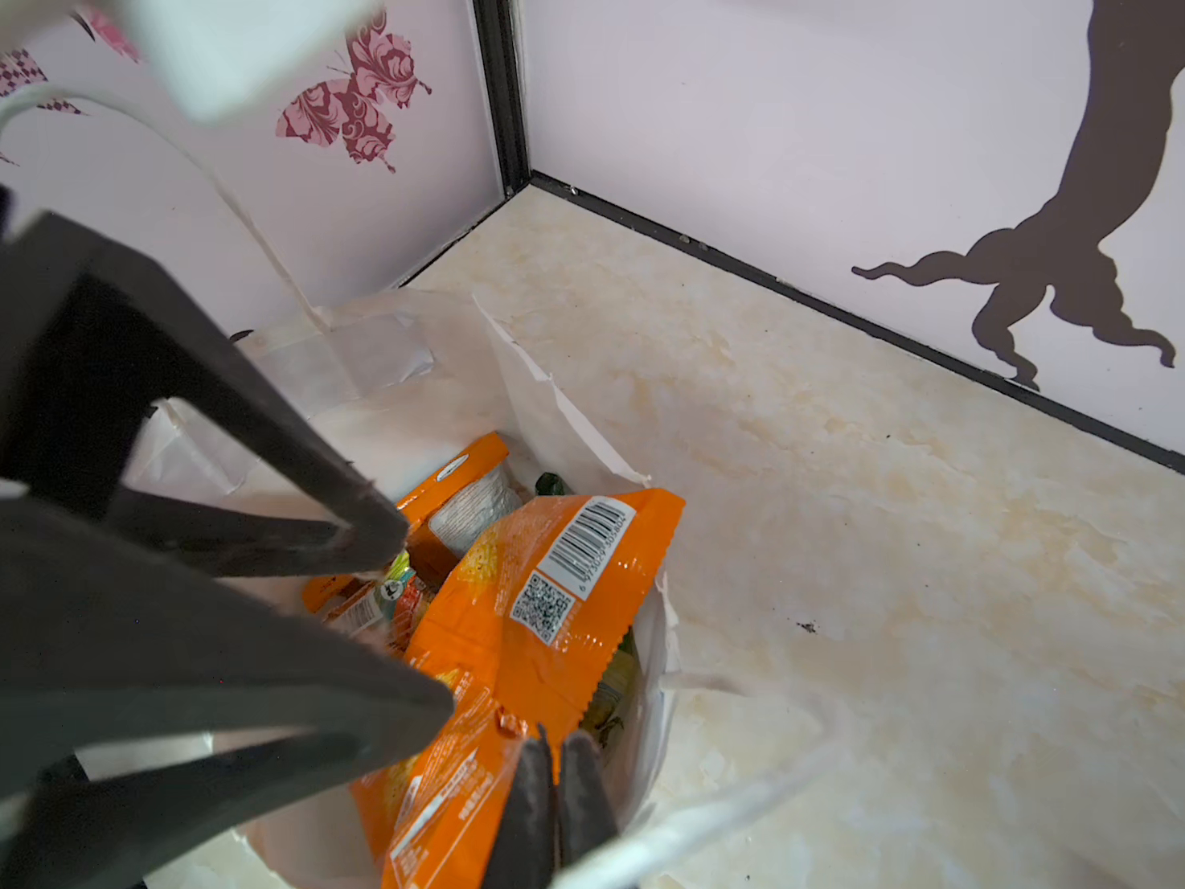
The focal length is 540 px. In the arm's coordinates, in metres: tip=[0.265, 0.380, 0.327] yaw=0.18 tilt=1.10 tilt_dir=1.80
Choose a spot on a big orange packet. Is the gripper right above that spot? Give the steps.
Big orange packet: pixel (539, 617)
Where the gripper would land: (597, 845)
Offset right in the picture ~ -0.008 m
Offset up in the picture ~ 0.046 m
Picture right, in the arm's axes = (cos(yaw), sin(yaw)) = (cos(0.18), sin(0.18)) = (0.984, 0.179)
Picture up, in the arm's axes = (-sin(yaw), cos(yaw)) = (-0.179, 0.984)
Move = offset right * picture right + offset up * picture up = -0.008 * (0.984, 0.179) + 0.046 * (-0.179, 0.984) = (-0.016, 0.044) m
Goal = tip + move = (0.265, 0.380) + (-0.016, 0.044) = (0.249, 0.424) m
Distance to move = sqrt((-0.016)**2 + 0.044**2) = 0.047 m
Lined up (within 0.02 m)? 0.047 >= 0.02, so no
